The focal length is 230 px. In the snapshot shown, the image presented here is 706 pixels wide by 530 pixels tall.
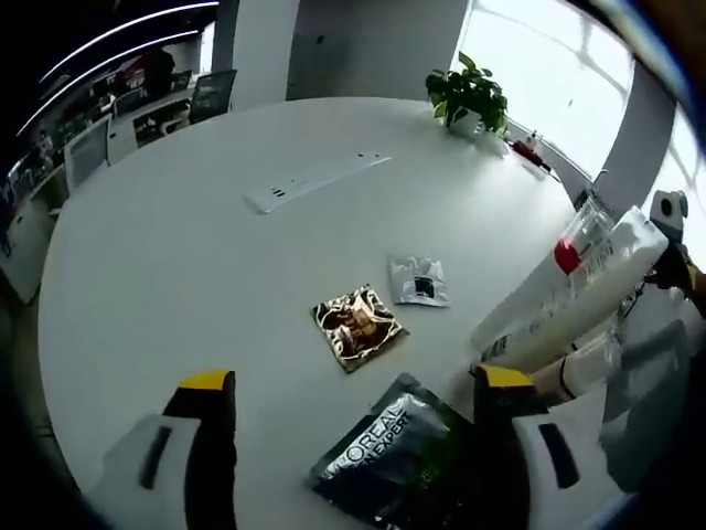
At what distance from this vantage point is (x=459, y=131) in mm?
754

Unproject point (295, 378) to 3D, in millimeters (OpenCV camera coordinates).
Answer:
(-47, 84, 155)

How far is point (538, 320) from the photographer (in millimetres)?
95

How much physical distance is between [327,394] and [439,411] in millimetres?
89

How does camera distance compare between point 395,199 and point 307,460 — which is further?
point 395,199

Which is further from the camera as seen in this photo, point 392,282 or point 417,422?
point 392,282

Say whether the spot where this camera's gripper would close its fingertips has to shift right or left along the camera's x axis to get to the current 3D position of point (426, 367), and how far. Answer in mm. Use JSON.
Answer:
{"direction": "right", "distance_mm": 60}

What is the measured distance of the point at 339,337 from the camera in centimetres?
18.1

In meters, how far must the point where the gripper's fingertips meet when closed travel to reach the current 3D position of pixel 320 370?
0.055

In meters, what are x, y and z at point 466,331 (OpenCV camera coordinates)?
(0.106, 0.065, 0.204)

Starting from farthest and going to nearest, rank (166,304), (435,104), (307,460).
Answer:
1. (435,104)
2. (166,304)
3. (307,460)

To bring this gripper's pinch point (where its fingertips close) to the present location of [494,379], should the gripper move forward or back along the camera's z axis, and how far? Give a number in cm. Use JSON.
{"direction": "back", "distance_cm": 3.9}

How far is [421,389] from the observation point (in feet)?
0.530

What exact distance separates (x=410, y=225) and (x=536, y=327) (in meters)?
0.218

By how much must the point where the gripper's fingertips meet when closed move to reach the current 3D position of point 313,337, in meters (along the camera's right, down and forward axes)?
(-0.033, 0.008, 0.055)

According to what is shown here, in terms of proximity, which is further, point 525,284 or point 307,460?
point 525,284

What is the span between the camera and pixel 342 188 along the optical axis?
0.327m

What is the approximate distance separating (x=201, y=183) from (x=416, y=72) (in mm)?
2520

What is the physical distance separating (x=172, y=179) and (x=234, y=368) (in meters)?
0.358

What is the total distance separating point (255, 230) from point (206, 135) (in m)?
0.441

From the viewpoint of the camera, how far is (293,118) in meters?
0.545

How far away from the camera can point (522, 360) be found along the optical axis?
10.4 cm

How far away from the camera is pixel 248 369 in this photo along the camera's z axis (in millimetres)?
151

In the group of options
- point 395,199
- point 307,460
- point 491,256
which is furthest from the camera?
point 395,199

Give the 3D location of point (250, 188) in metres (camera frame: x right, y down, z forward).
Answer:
(-0.152, -0.109, 0.296)

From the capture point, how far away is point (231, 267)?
207mm

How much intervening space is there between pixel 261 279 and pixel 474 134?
3.157 ft
